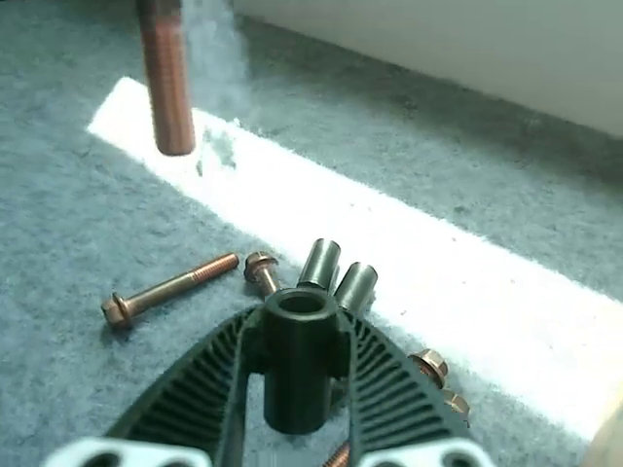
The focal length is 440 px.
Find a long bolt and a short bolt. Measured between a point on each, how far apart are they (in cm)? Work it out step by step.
Long bolt: pixel (170, 286), depth ≈ 23.6 cm
Short bolt: pixel (261, 268), depth ≈ 24.3 cm
Difference across the image ≈ 4.8 cm
Depth difference = 24.3 - 23.6 = 0.7 cm
Distance = sqrt(difference across the image^2 + depth difference^2) = sqrt(4.8^2 + 0.7^2) = 4.9 cm
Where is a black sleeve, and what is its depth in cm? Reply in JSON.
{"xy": [297, 374], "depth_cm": 11.4}
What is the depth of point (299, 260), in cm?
26.4
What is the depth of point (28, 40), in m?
0.46
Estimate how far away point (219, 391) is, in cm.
9.1
